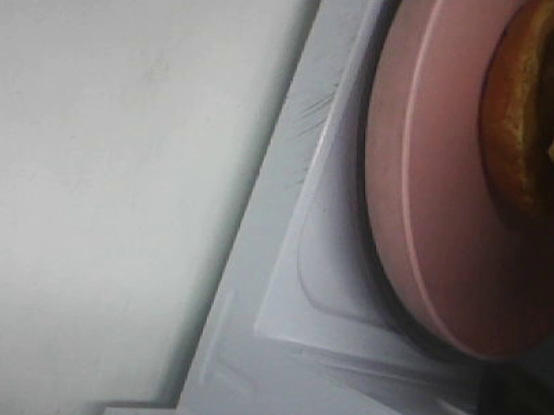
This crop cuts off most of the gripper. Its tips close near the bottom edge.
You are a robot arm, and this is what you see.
Operator: From the wrist camera view, how far is the pink plate at pixel (492, 279) from the fingertips?
1) 24.9 centimeters 2) 5.8 centimeters 3) 12.0 centimeters 4) 51.6 centimeters
Robot: 1
